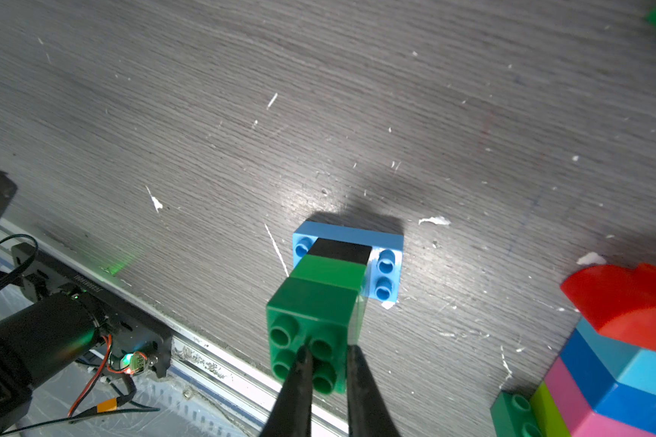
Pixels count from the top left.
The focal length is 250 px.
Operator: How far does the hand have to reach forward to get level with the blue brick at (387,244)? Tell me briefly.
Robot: About 5 cm, forward only.
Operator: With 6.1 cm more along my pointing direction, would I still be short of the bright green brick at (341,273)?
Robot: No
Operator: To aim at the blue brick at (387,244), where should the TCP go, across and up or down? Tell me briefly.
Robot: Move the gripper 3 cm right and 1 cm up.
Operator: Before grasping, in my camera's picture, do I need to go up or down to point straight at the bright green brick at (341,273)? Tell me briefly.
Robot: Up from the camera's view.
